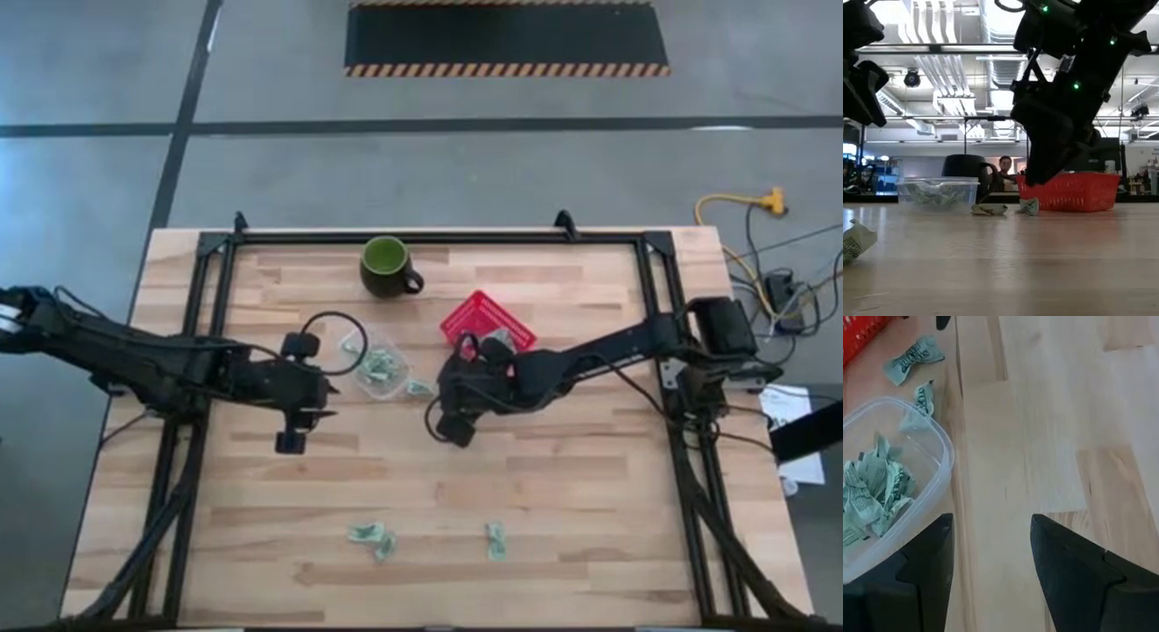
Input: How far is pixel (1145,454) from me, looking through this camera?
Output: 23.4 centimeters
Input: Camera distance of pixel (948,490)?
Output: 23.3 centimeters
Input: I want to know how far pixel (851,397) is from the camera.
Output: 27.2 centimeters
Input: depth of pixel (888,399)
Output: 26.7 centimeters
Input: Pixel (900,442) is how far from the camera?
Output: 25.1 centimeters
